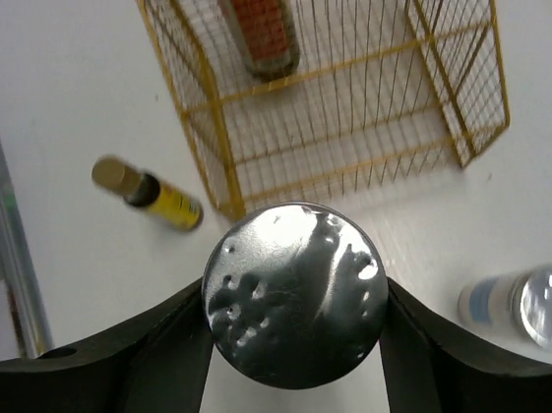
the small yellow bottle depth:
32.8 cm
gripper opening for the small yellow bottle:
3.2 cm
